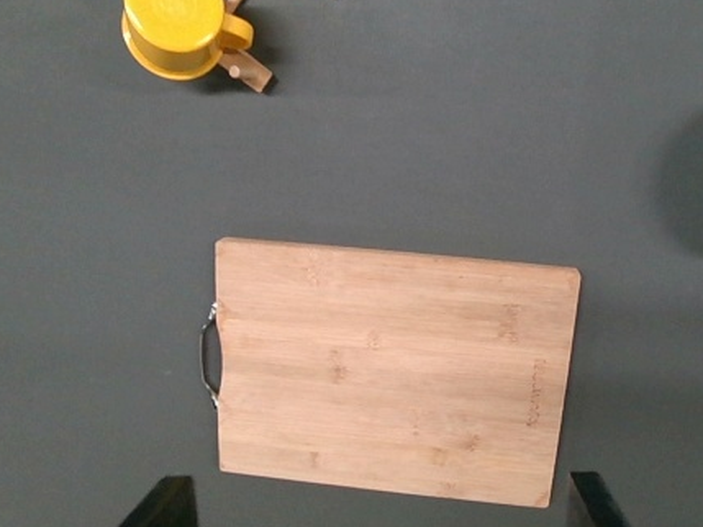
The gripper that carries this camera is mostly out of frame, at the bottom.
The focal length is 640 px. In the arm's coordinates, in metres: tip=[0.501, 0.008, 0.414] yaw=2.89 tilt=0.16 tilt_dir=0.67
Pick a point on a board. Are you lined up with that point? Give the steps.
Board: pixel (407, 373)
Going straight down, the gripper lands at: (458, 245)
Gap right in the picture ≈ -0.048 m
Gap up in the picture ≈ -0.120 m
Picture right, in the arm's axes = (cos(yaw), sin(yaw)) = (cos(2.89), sin(2.89)) = (-0.969, 0.249)
Picture up, in the arm's axes = (-sin(yaw), cos(yaw)) = (-0.249, -0.969)
Move = gap right × picture right + gap up × picture up = -0.048 × (-0.969, 0.249) + (-0.120) × (-0.249, -0.969) = (0.076, 0.104) m
New position = tip + move = (0.501, 0.008) + (0.076, 0.104) = (0.577, 0.112) m
Length of the move = √(0.076² + 0.104²) = 0.129 m
Lined up (within 0.02 m)? 0.129 ≥ 0.02, so no
